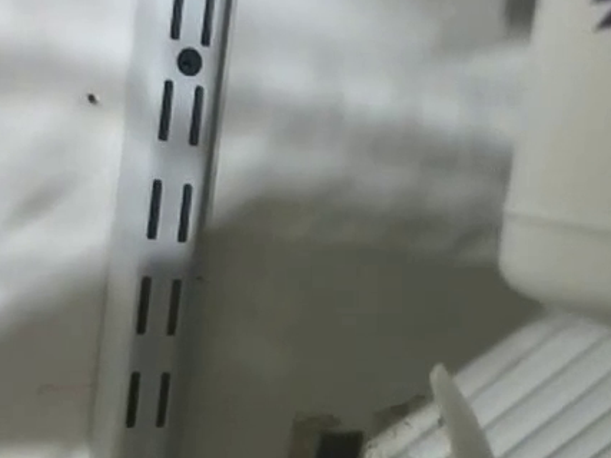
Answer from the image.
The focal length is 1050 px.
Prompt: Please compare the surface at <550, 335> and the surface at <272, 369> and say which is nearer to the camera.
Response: The surface at <272, 369>.

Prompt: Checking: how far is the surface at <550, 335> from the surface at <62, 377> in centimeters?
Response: 20.8cm.

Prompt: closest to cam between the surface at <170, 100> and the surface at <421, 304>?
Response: The surface at <170, 100>.

